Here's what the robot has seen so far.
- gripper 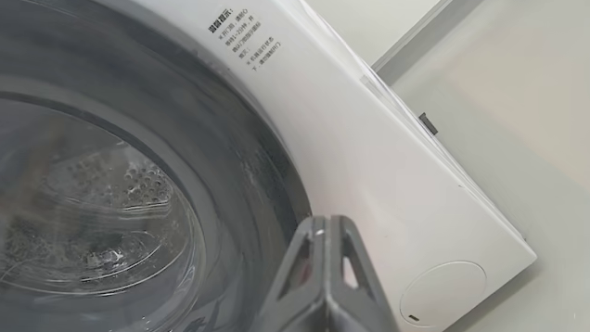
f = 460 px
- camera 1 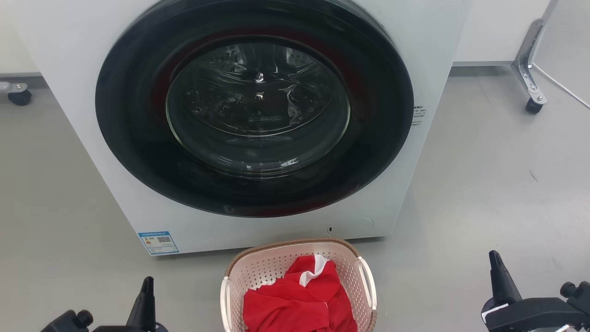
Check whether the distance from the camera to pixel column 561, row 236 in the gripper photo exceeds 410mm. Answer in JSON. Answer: {"answer": true}
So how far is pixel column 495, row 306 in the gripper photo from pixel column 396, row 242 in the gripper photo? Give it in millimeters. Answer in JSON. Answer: {"answer_mm": 218}
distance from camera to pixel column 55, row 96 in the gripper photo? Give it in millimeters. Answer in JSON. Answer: {"answer_mm": 367}
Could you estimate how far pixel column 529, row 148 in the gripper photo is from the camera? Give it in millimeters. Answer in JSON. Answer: {"answer_mm": 705}
